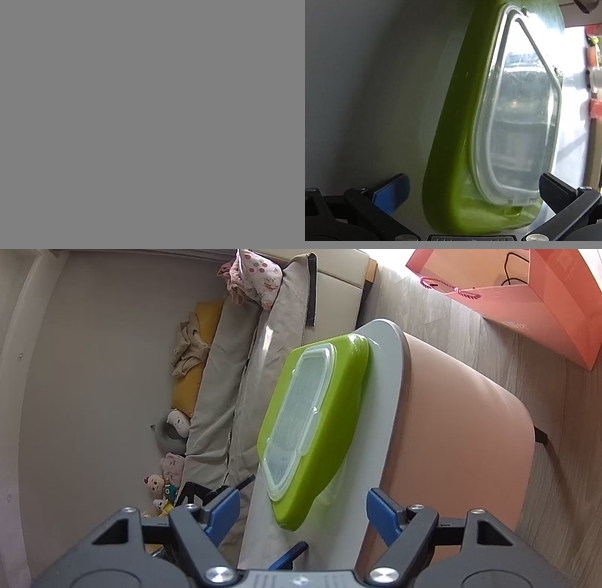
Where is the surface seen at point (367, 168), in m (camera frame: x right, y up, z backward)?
(-0.057, -0.031, -0.137)

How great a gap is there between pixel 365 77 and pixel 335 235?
101 millimetres

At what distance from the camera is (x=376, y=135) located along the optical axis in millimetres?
142

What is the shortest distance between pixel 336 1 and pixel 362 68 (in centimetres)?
5.0

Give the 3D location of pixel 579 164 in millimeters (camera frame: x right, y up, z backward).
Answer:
(1304, -457, -2030)

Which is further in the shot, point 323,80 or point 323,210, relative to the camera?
point 323,80

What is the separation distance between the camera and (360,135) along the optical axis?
13.3cm

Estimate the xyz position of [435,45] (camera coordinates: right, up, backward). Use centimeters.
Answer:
(-1.5, 6.1, -17.4)

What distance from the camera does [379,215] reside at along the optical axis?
0.255 feet

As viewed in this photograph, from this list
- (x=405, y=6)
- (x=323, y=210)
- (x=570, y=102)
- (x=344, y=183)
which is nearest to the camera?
(x=323, y=210)

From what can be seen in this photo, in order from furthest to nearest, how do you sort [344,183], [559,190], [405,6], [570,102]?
[570,102] > [405,6] > [344,183] > [559,190]

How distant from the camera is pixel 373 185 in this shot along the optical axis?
0.458ft

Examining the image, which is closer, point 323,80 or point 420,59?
point 323,80

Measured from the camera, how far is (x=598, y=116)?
217.2 cm

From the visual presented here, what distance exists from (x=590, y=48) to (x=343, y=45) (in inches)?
117.68

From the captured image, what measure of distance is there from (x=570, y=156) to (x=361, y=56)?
2059mm

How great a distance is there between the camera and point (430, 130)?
17.5 centimetres

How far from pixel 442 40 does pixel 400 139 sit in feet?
0.29

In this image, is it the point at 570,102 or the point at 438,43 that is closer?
the point at 438,43

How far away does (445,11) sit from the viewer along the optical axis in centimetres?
17.9

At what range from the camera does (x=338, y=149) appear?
122 millimetres

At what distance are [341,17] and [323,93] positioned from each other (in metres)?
0.05

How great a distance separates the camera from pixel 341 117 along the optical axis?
0.407 ft
